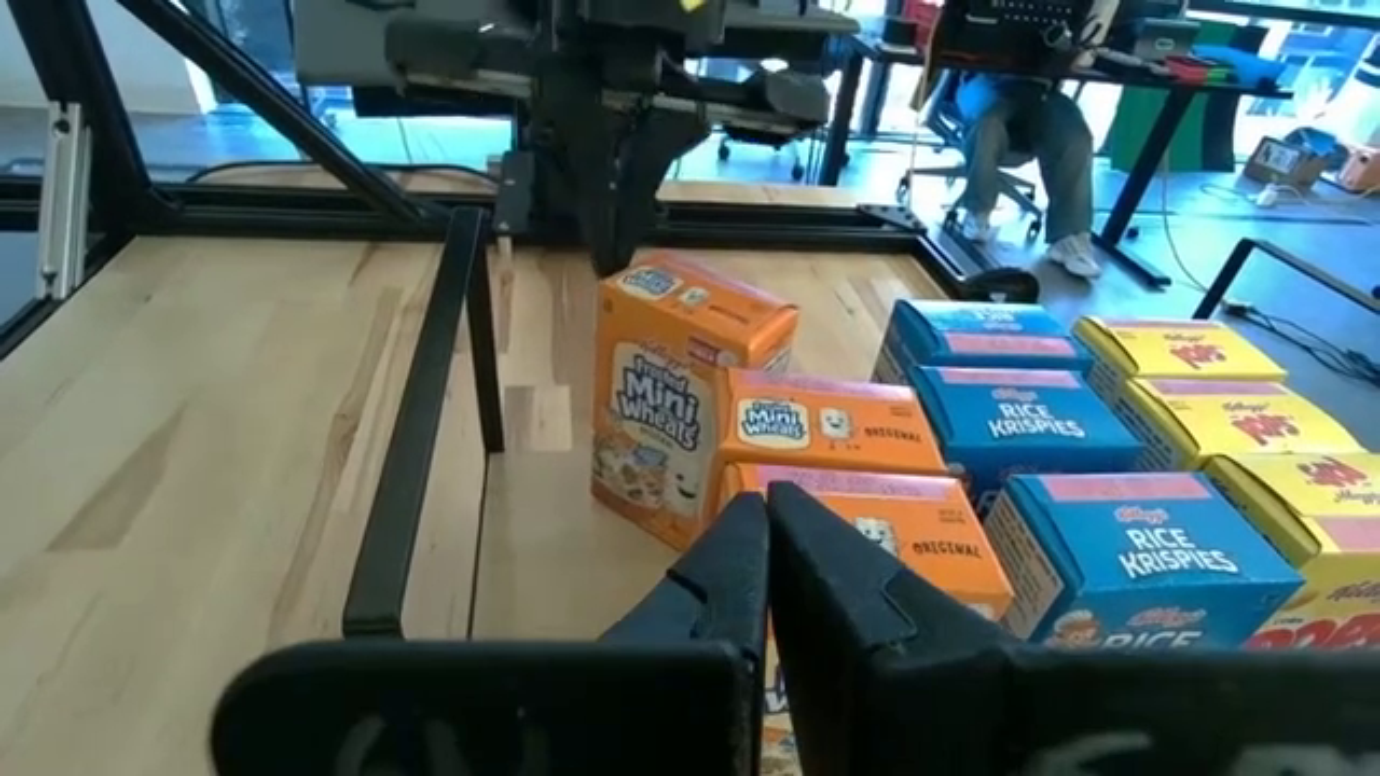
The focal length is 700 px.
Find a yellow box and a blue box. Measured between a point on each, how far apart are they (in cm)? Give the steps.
Yellow box: pixel (1305, 496), depth ≈ 21.8 cm
Blue box: pixel (941, 333), depth ≈ 27.6 cm
Offset in the image plane ≈ 11.1 cm
Depth offset = 27.6 - 21.8 = 5.8 cm
Total distance = √(offset in the image plane² + depth offset²) = √(11.1² + 5.8²) = 12.5 cm
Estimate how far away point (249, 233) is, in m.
0.620
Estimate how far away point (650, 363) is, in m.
0.292
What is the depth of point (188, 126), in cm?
303.2
